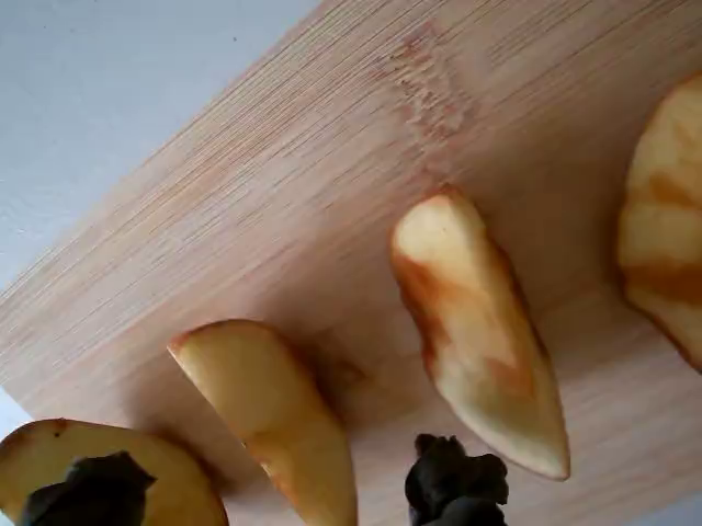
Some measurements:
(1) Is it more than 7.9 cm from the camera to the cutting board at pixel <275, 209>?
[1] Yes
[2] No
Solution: 1
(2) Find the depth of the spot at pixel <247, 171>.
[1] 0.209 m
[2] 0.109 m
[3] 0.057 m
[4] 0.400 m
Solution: 2
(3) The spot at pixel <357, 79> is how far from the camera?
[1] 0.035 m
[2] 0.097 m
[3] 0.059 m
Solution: 2
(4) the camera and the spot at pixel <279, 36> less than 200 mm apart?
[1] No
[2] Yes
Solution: 2
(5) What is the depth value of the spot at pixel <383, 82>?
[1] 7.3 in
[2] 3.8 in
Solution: 2
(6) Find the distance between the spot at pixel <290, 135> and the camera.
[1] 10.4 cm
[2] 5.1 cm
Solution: 1
